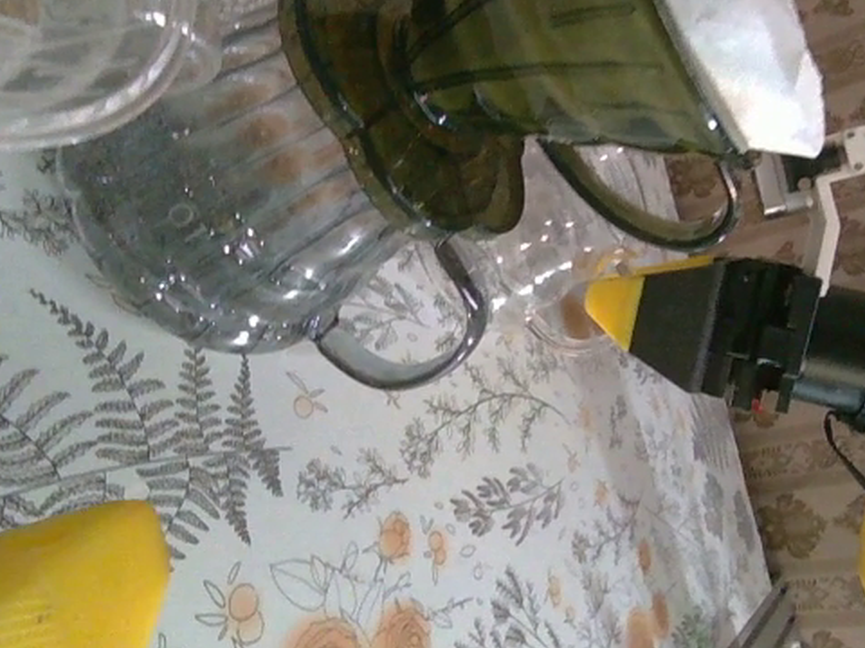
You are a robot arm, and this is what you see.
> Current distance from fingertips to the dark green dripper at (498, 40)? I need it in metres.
0.101 m
